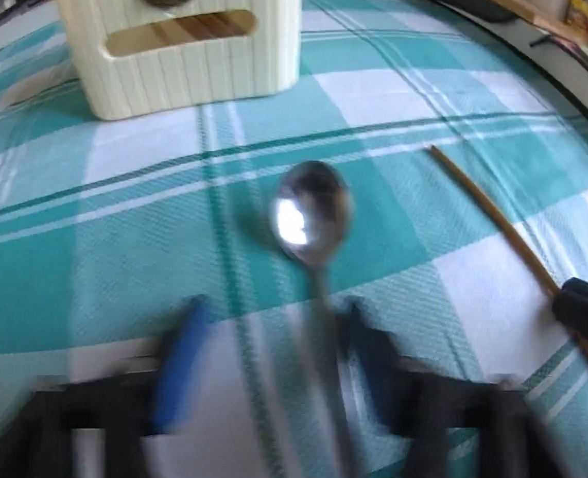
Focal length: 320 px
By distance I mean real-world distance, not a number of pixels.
> How far is it from point x=488, y=58 over to point x=225, y=174? No need to be exact.
The 3D distance between point x=488, y=58 and point x=225, y=174 comes to 15 in.
> How far away does point x=64, y=2 sit from the point where this was shot? No need to be exact.
From the viewpoint of this photo, point x=64, y=2 is 4 in away.
> what is distance of point x=433, y=245 to the camera
No need to be exact.
Measured from the camera, point x=433, y=245 is 6 in away.
